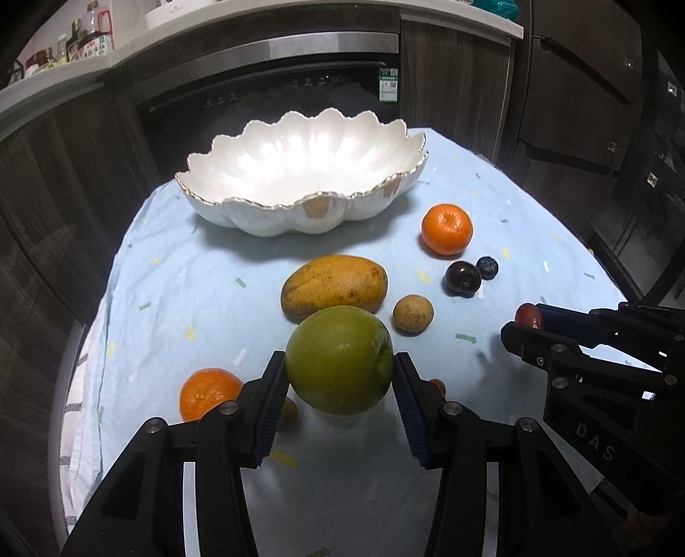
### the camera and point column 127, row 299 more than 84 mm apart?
yep

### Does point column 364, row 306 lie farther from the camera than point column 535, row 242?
nope

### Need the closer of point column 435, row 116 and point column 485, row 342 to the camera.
point column 485, row 342

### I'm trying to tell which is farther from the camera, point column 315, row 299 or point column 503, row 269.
point column 503, row 269

